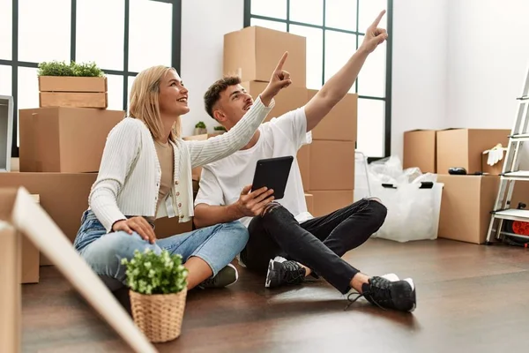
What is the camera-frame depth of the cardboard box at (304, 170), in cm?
338.5
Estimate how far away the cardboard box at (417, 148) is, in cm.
426.2
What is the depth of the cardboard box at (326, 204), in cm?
350.2
